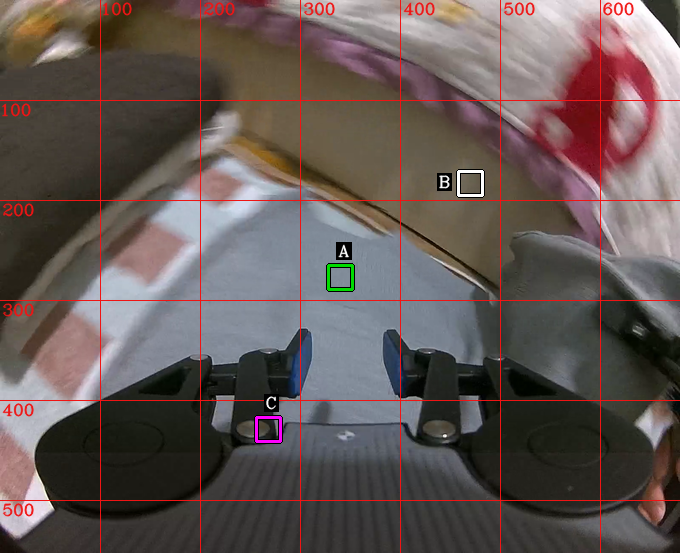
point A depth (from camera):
0.330 metres
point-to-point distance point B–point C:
0.435 metres
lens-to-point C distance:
0.062 metres
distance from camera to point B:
0.419 metres
